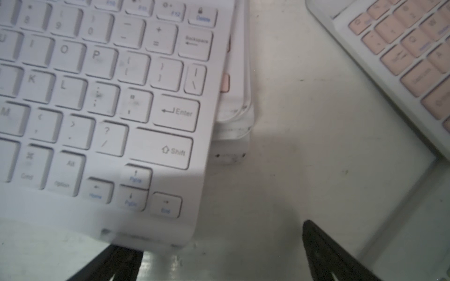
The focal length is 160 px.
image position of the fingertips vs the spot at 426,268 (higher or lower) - Higher
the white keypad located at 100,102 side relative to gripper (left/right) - Left
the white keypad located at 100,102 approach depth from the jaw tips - 23 mm
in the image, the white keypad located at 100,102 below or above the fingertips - Above
